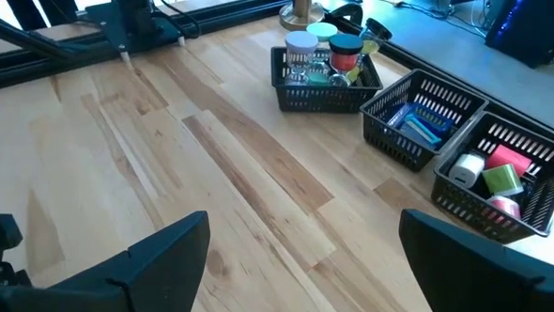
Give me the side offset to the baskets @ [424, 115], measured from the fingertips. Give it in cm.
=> For the baskets @ [424, 115]: 20 cm to the right.
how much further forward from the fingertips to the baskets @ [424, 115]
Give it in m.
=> 0.35 m or so.
